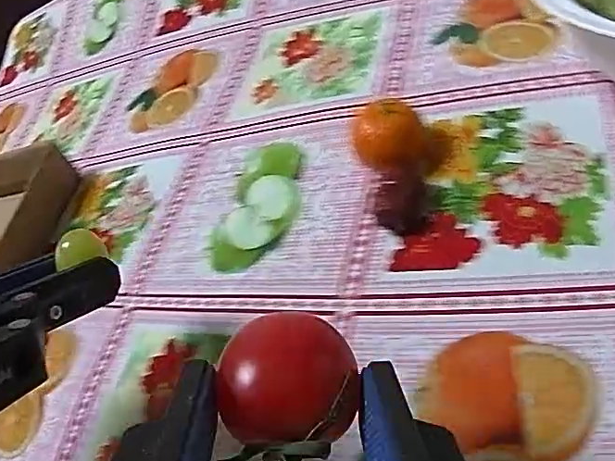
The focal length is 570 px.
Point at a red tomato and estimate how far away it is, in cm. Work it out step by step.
Position in the image: (281, 372)
Endpoints: (216, 382), (357, 373)
Apparent size = √((357 − 216)² + (382 − 373)²) = 141 px
True size ≈ 3.0 cm
Distance = focal length × true size ÷ apparent size = 570 × 3.0 ÷ 141 = 12.1 cm
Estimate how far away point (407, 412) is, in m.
0.10
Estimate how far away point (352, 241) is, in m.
0.26
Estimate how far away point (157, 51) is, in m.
0.47
